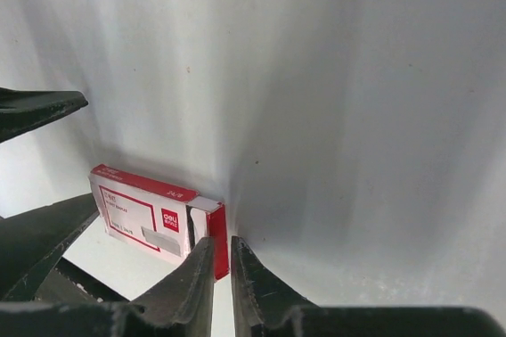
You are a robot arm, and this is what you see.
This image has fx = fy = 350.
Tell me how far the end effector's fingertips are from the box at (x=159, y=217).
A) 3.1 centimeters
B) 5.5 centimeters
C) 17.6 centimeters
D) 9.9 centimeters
A)
